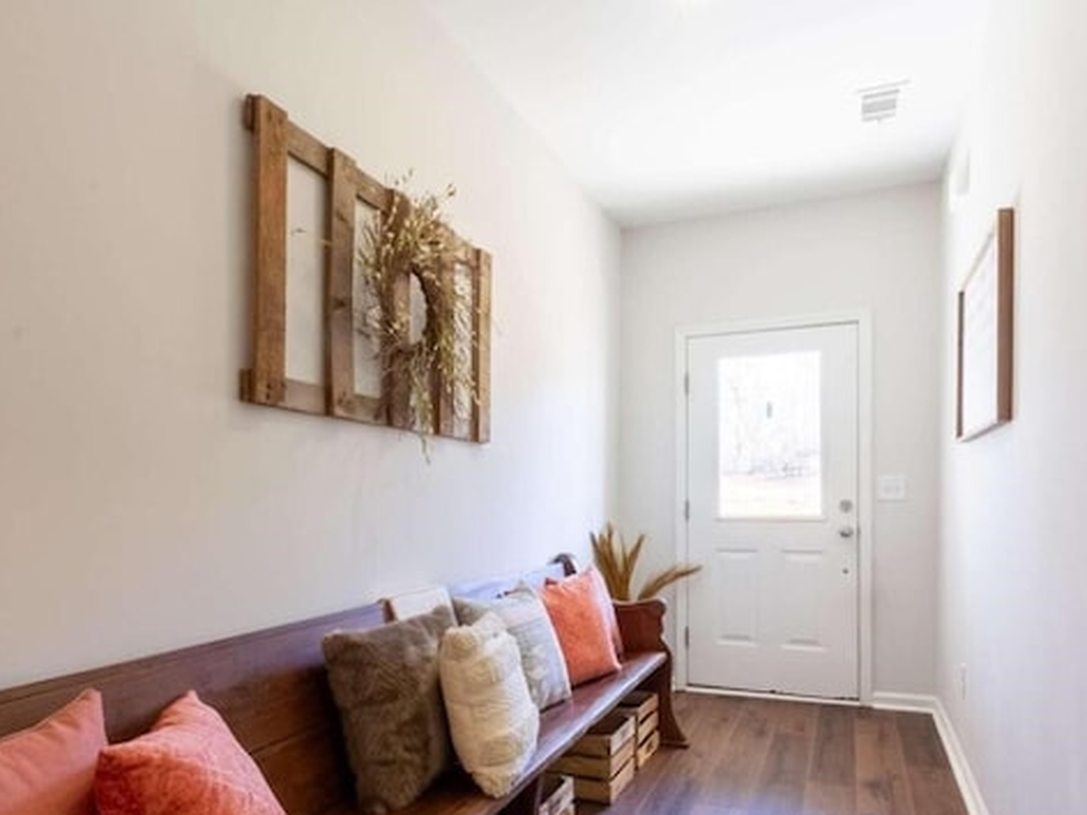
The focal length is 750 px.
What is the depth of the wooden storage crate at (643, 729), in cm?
317.0
